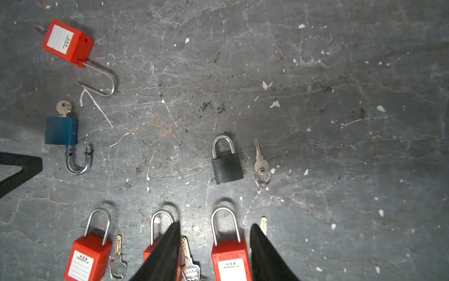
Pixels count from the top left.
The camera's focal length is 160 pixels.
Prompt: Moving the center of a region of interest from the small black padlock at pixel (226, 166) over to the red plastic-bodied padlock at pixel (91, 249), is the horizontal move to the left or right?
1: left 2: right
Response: 1

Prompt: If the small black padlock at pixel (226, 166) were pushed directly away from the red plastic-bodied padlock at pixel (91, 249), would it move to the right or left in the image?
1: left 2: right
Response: 2

